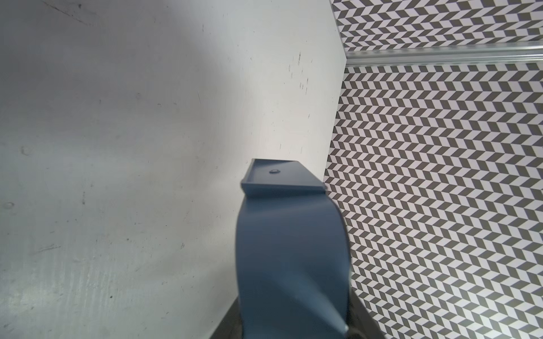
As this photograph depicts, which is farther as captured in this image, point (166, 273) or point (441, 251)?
point (441, 251)

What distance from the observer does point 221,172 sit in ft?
0.904

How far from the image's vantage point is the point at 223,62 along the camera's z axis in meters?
0.241

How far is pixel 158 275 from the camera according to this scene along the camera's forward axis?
0.214 m

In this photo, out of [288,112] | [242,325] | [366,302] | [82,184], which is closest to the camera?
[242,325]

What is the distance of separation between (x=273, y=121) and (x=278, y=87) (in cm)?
6.0

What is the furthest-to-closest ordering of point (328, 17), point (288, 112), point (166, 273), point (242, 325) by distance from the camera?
point (328, 17), point (288, 112), point (166, 273), point (242, 325)

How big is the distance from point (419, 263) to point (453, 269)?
8.8 cm

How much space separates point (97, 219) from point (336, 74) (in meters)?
0.734

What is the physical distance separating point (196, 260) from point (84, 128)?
7.55 inches

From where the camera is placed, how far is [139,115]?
0.168 meters

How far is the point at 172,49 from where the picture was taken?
184 mm

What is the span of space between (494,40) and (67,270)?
0.882m

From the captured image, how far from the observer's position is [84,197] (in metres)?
0.145

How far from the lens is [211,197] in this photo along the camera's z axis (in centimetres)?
26.8

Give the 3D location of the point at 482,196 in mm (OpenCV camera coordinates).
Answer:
(587, 61, 545)

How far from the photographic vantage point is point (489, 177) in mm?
536

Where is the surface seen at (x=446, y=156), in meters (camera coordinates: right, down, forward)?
(0.507, -0.050, 0.575)

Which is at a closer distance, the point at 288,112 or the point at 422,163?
the point at 288,112

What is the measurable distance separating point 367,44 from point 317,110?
0.881 ft

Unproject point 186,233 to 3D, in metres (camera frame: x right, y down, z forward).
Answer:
(-0.116, 0.071, 0.238)

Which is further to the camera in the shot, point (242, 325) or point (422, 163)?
point (422, 163)

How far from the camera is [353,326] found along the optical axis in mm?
72
